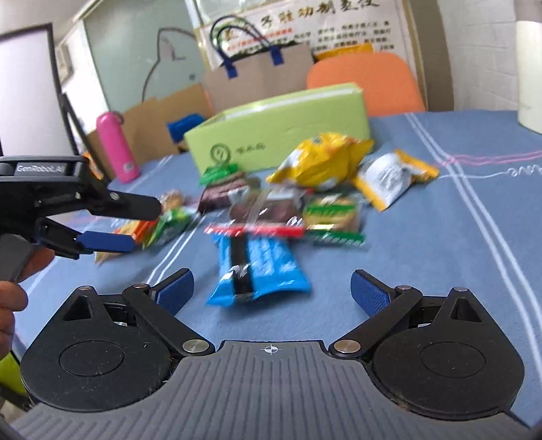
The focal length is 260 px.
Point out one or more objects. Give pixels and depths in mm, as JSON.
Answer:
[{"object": "box", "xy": [279, 133], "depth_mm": 350}, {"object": "blue foil snack packet", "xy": [258, 267], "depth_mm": 175}]

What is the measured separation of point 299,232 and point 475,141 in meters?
0.329

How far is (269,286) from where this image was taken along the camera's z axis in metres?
0.165

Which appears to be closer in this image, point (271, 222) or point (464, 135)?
point (271, 222)

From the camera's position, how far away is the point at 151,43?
1069 millimetres

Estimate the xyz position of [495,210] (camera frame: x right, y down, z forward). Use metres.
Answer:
(0.207, -0.007, 0.169)

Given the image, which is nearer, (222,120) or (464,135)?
(464,135)

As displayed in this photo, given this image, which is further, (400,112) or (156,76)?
(156,76)

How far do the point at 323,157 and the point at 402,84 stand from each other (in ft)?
2.066

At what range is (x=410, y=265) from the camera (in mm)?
163

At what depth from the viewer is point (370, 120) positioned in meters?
0.462

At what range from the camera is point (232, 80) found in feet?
2.801

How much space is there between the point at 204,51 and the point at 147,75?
438 millimetres

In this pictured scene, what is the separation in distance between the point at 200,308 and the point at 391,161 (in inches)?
8.79

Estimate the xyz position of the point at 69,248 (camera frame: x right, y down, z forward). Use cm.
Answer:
(-17.8, 2.6, 17.5)

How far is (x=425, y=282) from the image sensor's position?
147mm

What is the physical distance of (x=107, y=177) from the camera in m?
0.751

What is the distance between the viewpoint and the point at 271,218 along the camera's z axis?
8.10 inches
